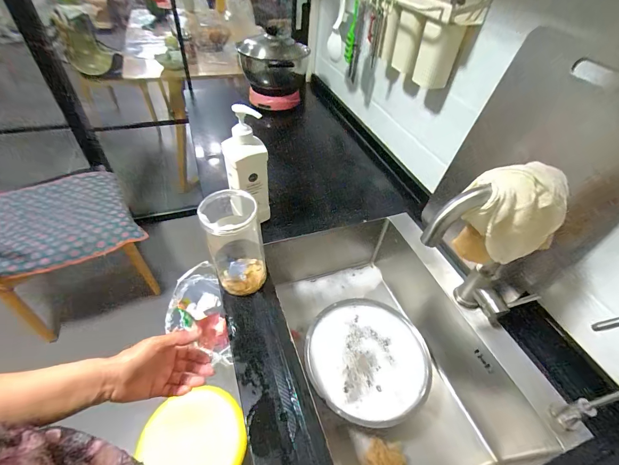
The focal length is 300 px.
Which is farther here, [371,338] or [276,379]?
[371,338]

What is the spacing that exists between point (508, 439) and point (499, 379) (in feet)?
0.37

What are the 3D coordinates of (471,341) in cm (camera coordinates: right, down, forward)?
(39.6, 26.5, 73.9)

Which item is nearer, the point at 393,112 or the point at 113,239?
the point at 393,112

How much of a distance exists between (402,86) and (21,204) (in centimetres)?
140.0

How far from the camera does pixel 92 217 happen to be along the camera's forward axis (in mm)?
1135

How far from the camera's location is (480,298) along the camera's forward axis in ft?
1.95

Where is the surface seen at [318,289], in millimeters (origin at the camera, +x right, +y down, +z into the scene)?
(26, 157, 839)

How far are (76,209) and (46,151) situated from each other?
53.8 centimetres

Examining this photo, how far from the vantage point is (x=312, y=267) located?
3.005 ft

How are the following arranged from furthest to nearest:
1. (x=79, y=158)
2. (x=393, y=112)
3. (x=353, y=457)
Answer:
1. (x=79, y=158)
2. (x=393, y=112)
3. (x=353, y=457)

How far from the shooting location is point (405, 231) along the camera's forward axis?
0.81 meters

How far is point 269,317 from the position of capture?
576 millimetres

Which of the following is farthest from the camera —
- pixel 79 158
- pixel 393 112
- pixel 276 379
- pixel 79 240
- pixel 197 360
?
pixel 79 158

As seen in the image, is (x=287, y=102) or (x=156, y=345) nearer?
(x=156, y=345)

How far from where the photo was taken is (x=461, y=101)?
2.280 feet

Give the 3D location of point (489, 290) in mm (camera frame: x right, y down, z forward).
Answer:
(348, 112, 586)

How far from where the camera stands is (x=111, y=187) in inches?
48.36

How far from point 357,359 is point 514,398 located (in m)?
0.35

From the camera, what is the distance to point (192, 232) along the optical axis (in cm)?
186.0

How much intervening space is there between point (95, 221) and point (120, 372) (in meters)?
0.96

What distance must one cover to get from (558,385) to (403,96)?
0.76m

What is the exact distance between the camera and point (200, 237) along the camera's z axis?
74.26 inches
